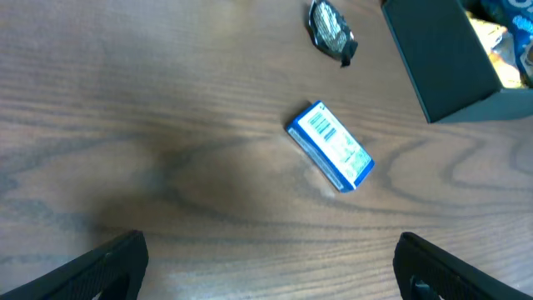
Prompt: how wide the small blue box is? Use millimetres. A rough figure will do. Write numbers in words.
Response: Thirty-nine millimetres.

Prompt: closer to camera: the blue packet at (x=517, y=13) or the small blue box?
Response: The small blue box.

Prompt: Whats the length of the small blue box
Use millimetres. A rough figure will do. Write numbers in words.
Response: Seventy-five millimetres.

